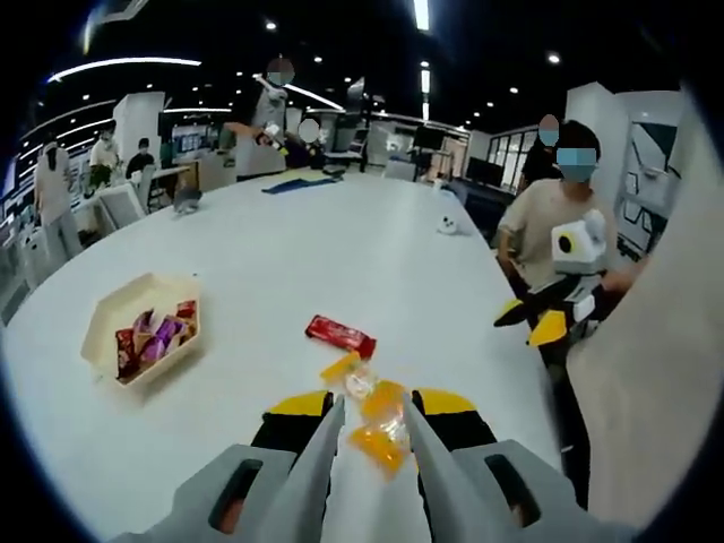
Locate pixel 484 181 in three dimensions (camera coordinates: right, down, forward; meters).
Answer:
(1.785, -1.494, 3.141)

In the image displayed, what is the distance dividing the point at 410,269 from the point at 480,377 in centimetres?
25.9

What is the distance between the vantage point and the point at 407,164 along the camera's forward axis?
4326mm

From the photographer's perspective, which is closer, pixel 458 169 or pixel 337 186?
pixel 337 186

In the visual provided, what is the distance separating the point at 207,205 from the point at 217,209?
0.101 metres

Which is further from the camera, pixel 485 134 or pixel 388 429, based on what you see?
pixel 485 134

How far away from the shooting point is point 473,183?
3097 mm

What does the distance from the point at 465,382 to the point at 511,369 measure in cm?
8.3

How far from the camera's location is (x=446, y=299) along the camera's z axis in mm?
393

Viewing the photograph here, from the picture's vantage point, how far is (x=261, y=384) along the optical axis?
8.35 inches

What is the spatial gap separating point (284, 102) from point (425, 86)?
157.14 inches

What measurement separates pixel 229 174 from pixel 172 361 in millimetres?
4860

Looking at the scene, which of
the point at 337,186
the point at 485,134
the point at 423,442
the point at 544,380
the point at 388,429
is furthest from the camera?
the point at 485,134

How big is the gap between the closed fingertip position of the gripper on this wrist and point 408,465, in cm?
12.3

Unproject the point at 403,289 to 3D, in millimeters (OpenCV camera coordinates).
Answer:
(60, 16, 403)

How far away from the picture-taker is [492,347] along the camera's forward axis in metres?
0.301

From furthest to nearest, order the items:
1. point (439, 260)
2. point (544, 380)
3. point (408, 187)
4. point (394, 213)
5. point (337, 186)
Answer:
point (408, 187) → point (337, 186) → point (394, 213) → point (439, 260) → point (544, 380)

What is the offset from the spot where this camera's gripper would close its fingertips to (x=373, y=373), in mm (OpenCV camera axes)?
(9, 53, 124)

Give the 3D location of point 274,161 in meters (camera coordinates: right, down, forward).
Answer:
(-0.554, -0.700, 1.223)

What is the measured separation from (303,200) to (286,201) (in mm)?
64

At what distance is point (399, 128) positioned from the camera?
190.53 inches

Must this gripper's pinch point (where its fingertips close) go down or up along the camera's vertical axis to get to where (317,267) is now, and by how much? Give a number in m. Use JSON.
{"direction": "up", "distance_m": 0.072}

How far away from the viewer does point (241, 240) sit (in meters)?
0.481

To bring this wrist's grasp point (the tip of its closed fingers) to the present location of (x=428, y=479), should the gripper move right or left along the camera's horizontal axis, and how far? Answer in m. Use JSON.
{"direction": "right", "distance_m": 0.021}

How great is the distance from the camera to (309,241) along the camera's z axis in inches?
20.40

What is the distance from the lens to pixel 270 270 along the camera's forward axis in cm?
39.3

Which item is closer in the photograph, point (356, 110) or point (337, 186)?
point (337, 186)
